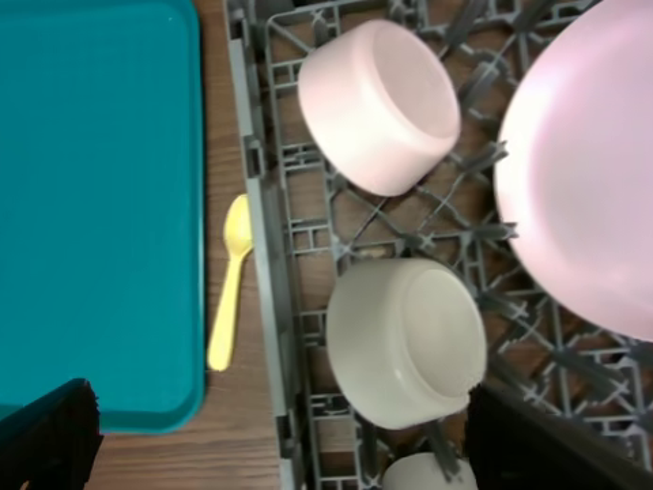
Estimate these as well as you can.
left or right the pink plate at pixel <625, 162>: right
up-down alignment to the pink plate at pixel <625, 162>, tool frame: up by 8 millimetres
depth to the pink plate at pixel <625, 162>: 253 millimetres
